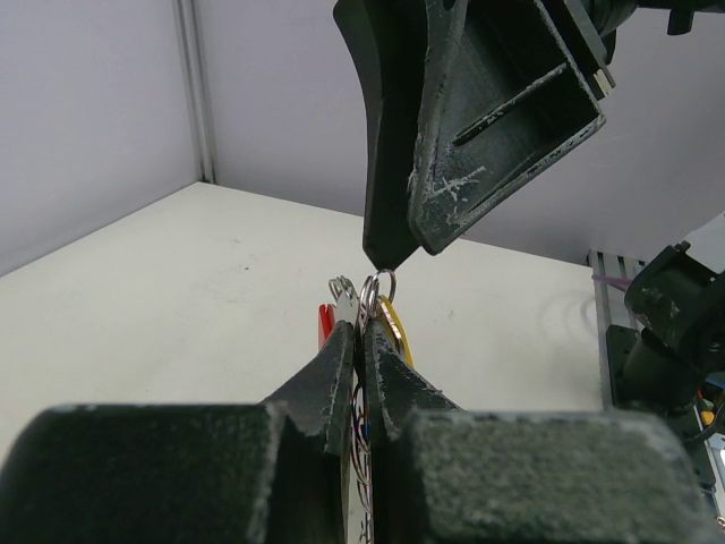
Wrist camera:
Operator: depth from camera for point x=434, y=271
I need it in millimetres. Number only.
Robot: 614
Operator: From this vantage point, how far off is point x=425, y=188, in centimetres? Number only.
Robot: 13.3
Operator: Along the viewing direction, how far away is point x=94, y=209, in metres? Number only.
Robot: 0.678
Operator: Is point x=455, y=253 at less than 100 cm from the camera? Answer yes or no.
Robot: yes
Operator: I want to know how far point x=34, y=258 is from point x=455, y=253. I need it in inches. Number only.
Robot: 23.2
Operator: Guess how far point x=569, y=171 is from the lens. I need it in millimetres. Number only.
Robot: 652
